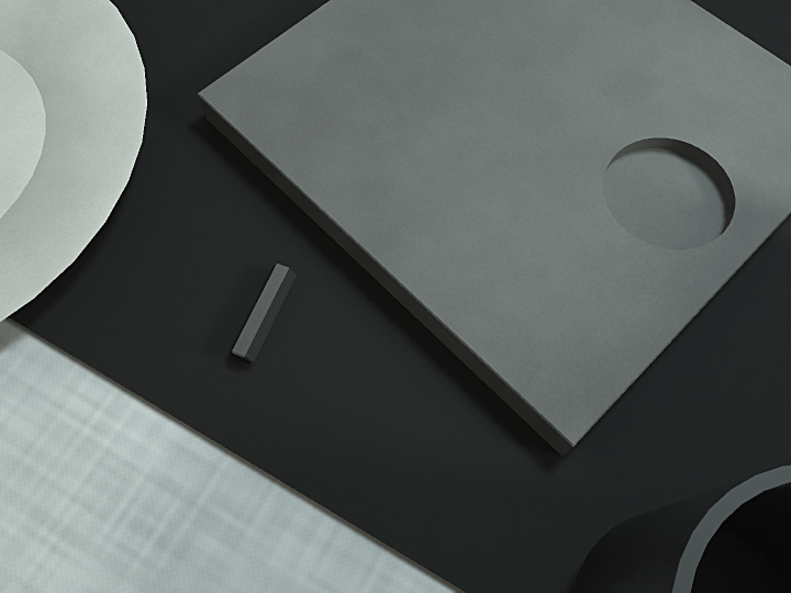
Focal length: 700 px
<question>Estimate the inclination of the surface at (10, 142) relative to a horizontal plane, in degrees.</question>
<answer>0°</answer>
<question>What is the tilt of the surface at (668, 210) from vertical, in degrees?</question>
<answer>90°</answer>
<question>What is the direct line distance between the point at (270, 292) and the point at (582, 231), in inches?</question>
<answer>4 inches</answer>
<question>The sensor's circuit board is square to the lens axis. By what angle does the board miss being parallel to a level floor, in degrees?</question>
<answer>23°</answer>
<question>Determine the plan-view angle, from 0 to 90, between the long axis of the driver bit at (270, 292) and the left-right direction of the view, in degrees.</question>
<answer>68°</answer>
